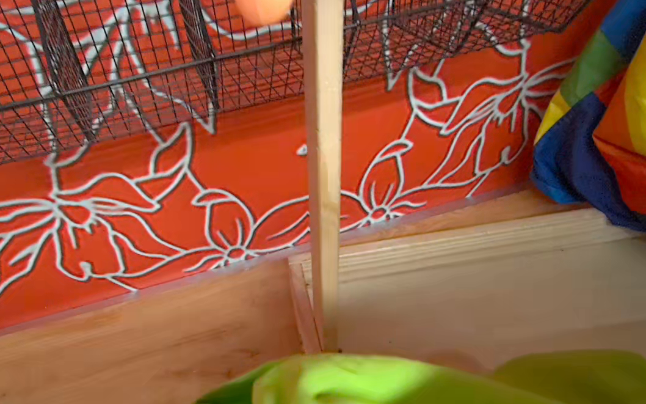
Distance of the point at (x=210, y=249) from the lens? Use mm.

I'd say 571 millimeters.

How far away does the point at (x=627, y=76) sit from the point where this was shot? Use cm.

I'd estimate 49.8 centimeters.

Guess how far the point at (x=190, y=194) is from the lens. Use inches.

20.4 inches from the camera.

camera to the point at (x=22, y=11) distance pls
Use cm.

35.3 centimeters, roughly.

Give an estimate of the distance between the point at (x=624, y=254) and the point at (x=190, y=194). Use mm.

They're about 548 millimeters apart.

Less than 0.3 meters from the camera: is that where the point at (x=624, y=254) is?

no

